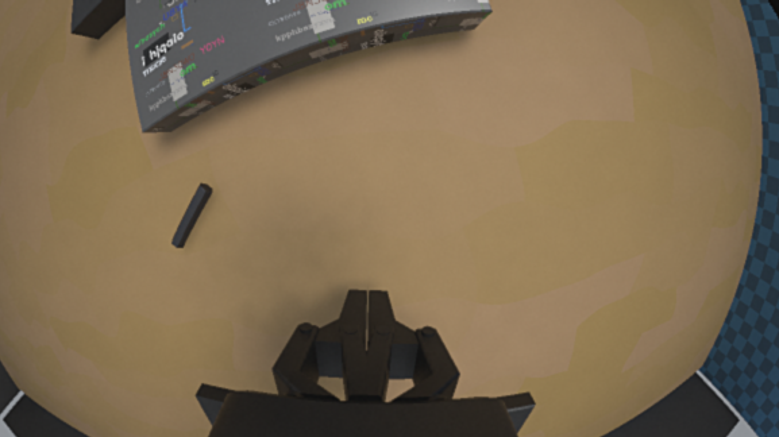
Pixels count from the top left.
end effector to the driver bit axial (mm): 11
move to point (226,200) in tool frame (mm): 69 left; 46 up; 18 forward
offset to point (650,186), gripper frame (mm): 187 right; 61 up; 21 forward
